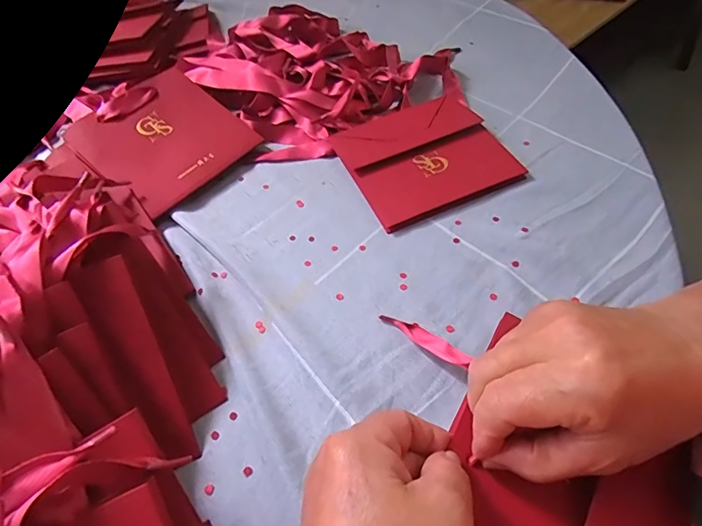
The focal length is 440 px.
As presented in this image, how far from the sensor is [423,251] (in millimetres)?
362

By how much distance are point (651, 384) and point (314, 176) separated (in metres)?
0.334

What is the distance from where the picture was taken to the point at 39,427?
0.211m

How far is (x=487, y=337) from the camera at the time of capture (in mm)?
305

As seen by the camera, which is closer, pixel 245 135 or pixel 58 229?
pixel 58 229

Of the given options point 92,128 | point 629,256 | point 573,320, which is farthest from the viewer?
point 92,128

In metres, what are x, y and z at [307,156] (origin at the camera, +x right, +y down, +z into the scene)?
(-0.044, -0.110, 0.453)

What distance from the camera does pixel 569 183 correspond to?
1.273ft

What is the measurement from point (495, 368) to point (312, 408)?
132 millimetres

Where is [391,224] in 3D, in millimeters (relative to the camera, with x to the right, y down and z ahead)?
(35, -33, 378)

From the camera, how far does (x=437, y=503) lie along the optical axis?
6.54 inches

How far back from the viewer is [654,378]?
176mm

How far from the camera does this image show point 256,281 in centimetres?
35.2

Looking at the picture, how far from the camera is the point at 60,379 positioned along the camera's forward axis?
229 millimetres

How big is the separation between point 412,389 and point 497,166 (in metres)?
0.224

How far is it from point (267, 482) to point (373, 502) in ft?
0.411

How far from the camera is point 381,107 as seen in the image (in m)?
0.487

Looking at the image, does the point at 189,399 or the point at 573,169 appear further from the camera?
the point at 573,169

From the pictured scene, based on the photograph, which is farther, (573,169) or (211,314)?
(573,169)

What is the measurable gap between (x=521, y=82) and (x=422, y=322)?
39.6 centimetres

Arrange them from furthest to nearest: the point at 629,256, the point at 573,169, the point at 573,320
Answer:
the point at 573,169
the point at 629,256
the point at 573,320

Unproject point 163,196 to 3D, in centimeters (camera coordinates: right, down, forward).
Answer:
(-17.7, -6.2, 41.6)

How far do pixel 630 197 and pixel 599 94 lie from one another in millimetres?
210
